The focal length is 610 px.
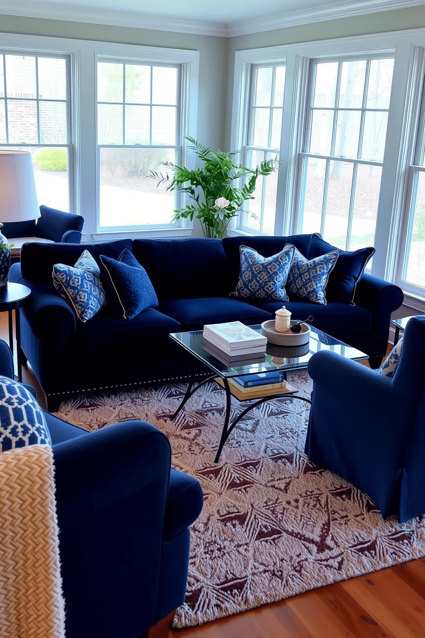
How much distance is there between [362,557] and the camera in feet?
8.10

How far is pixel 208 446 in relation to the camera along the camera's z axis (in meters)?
3.26

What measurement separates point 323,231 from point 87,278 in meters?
2.75

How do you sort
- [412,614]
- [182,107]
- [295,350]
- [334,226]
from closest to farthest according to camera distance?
[412,614] → [295,350] → [334,226] → [182,107]

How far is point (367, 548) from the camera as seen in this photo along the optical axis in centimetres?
252

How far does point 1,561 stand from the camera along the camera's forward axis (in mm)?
1462

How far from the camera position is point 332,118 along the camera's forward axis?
5484 mm

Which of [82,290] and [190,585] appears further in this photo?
[82,290]

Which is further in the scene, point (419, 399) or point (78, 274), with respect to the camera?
point (78, 274)

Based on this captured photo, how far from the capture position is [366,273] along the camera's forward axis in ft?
15.5

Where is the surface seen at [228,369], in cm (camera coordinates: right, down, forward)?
(8, 25, 304)

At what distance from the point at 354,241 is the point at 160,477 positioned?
4.00 m

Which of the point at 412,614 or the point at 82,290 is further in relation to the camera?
the point at 82,290

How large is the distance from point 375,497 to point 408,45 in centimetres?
339

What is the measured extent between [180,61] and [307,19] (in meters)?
1.54

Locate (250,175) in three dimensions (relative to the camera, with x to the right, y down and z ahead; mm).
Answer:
(407, -1539, 6590)

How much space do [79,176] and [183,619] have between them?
4.99m

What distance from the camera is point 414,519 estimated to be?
8.89ft

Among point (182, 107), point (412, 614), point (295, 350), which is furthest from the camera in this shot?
point (182, 107)

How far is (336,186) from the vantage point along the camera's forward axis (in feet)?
18.1

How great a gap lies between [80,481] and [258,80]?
5.70 m

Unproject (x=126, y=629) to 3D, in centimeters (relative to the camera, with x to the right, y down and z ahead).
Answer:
(-26, 94, 186)

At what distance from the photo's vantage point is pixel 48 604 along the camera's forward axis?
154 cm
